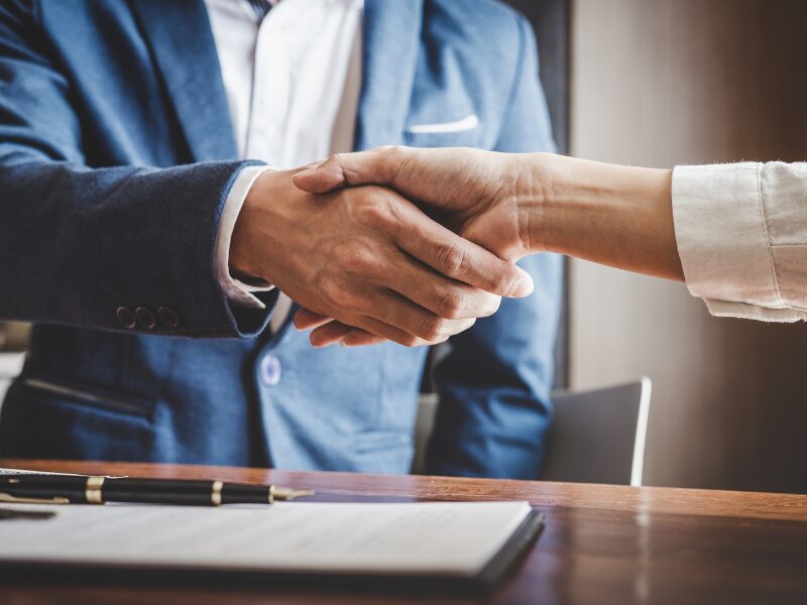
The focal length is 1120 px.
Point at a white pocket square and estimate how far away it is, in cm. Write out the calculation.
Position in the image: (447, 126)
Opposite edges: (409, 130), (478, 122)
Apparent size = √((478 − 409)² + (130 − 122)²) = 69 px
Actual size ≈ 7.4 cm
Distance = focal length × actual size ÷ apparent size = 1120 × 7.4 ÷ 69 = 120.1 cm
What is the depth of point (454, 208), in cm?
92.7
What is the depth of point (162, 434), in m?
1.03
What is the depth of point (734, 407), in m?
1.62
